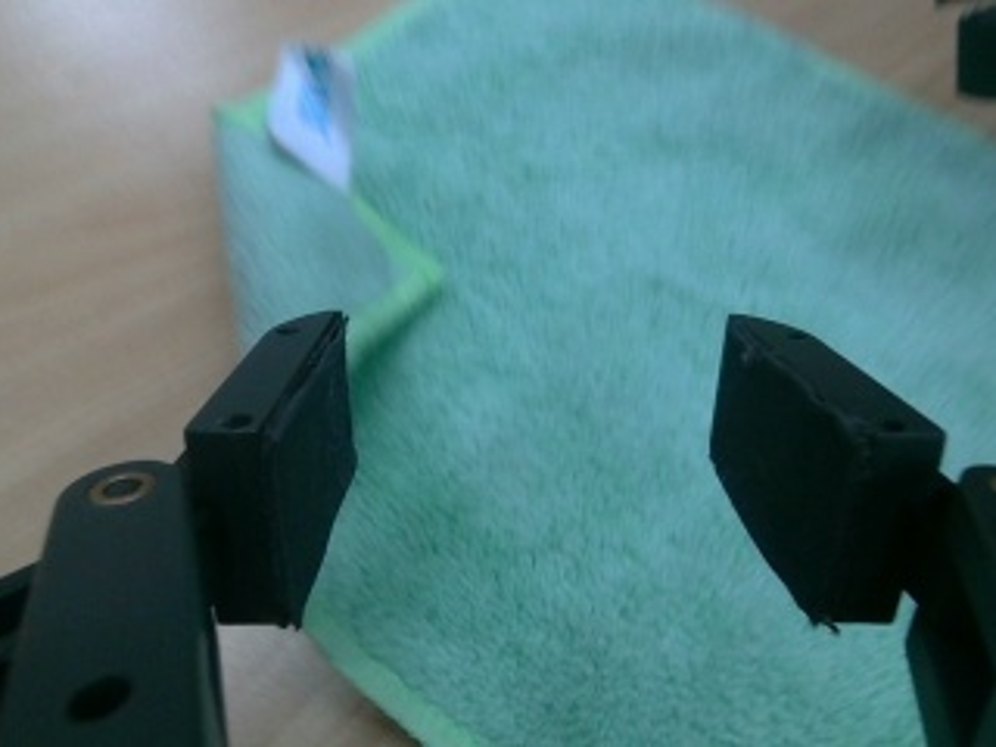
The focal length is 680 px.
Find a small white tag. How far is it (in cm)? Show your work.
Location: (309, 101)
Edges: (269, 119), (353, 119)
Size in pixels = 353 − 269 = 84 px
Actual size ≈ 2.3 cm
Depth = focal length × actual size / size in pixels = 680 × 2.3 / 84 = 18.6 cm
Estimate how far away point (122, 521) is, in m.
0.069
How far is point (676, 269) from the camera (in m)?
0.193
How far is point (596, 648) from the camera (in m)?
0.142
